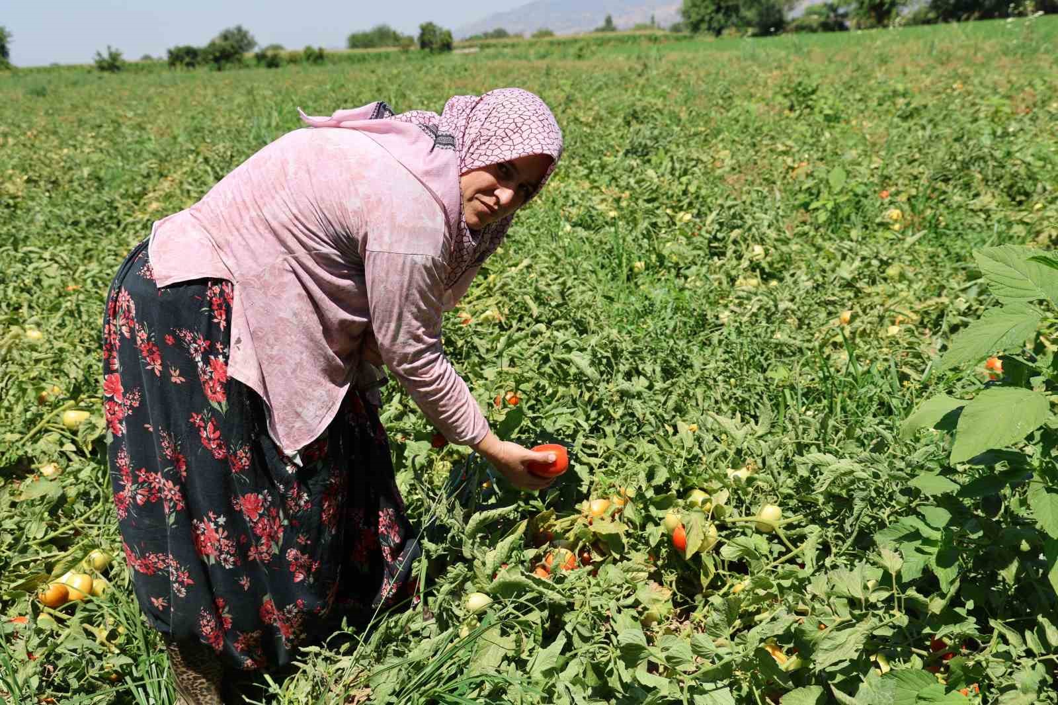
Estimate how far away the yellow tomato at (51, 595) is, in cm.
196.0
